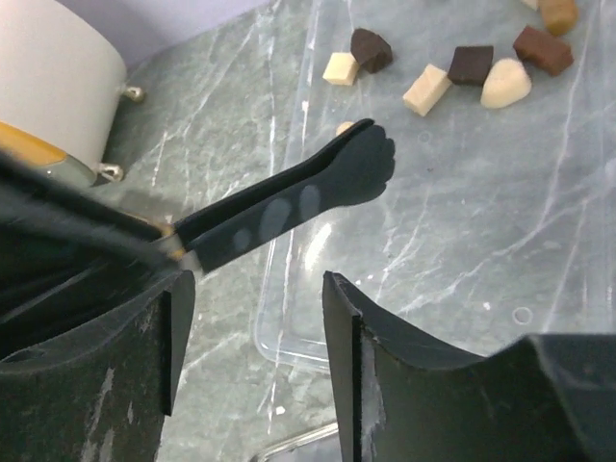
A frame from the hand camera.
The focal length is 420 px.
Query: Report the distance the chocolate near (472,63) lies ahead of the fingertips along the gripper's heading.
Result: 21.0 cm
Query: left shift needed to align gripper with the chocolate near (472,63)?
Result: No
